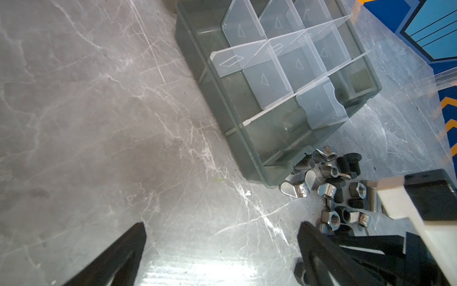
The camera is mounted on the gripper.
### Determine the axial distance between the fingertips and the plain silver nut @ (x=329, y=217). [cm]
9.6

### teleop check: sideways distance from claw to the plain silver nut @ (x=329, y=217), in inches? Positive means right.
6.1

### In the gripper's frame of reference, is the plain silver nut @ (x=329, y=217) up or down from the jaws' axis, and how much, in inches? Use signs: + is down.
4.2

